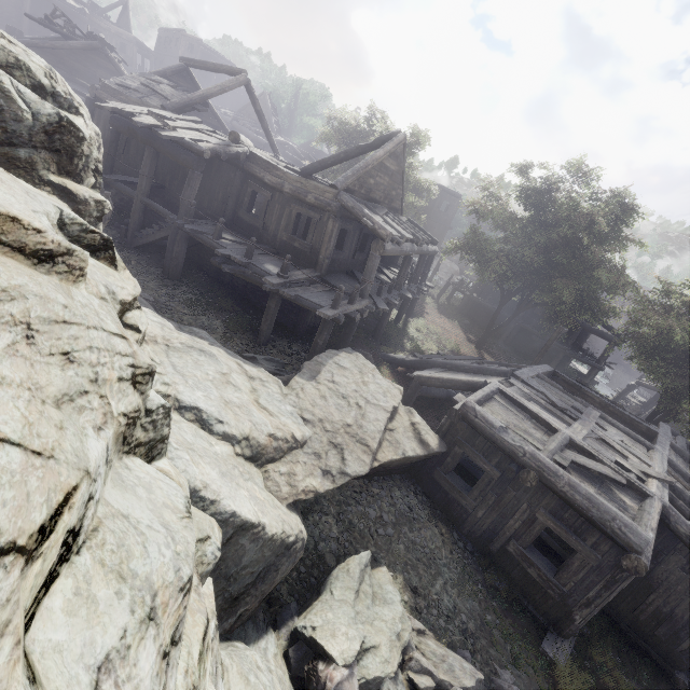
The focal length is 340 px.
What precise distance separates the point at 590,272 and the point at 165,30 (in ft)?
194

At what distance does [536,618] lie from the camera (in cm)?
791

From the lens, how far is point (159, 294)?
40.2 ft

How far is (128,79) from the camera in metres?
17.0

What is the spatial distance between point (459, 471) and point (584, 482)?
380 centimetres

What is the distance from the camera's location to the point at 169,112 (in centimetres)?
1485

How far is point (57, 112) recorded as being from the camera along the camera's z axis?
4875 mm

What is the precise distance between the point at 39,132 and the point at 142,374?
4.74 meters

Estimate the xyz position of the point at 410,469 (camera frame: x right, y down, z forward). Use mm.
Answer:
(1929, 3683, 10203)

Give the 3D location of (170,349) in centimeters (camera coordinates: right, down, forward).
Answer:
(-374, 10, 741)

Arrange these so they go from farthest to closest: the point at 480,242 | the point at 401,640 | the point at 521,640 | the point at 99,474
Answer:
the point at 480,242, the point at 521,640, the point at 401,640, the point at 99,474

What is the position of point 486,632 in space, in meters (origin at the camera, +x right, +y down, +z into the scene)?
(2.94, 5.95, 7.15)

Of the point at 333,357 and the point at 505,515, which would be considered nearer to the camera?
the point at 505,515

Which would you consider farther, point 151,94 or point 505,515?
point 151,94

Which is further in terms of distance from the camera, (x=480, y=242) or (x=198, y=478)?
(x=480, y=242)

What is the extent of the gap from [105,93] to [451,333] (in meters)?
24.3

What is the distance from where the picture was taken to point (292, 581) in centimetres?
621

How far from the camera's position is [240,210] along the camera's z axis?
14.3 m

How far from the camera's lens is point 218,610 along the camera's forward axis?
14.4ft

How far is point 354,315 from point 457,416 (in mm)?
4693

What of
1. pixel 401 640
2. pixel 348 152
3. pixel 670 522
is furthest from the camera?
pixel 348 152

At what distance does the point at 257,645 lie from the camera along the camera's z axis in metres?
4.78

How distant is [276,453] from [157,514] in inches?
174
